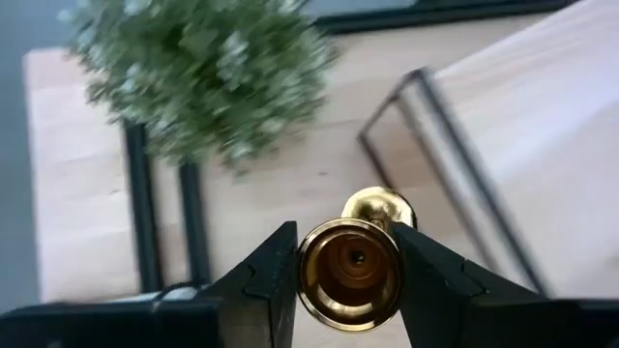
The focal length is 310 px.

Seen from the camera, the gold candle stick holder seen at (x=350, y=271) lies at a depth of 9.1 cm.
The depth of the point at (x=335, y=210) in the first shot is 38.5 cm.
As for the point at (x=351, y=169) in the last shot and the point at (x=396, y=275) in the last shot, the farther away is the point at (x=351, y=169) in the last shot.
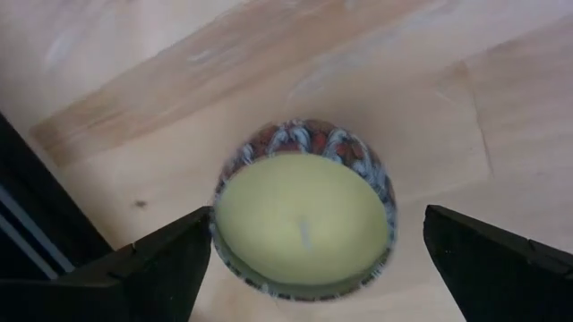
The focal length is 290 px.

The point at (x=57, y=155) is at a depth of 14.1 cm.
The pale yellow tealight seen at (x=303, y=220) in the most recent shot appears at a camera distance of 9.4 cm.
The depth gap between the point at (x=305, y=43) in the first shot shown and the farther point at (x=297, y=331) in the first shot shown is 14.6 cm.
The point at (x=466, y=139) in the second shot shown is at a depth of 10.6 cm.
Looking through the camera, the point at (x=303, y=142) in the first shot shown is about 38.9 cm away.
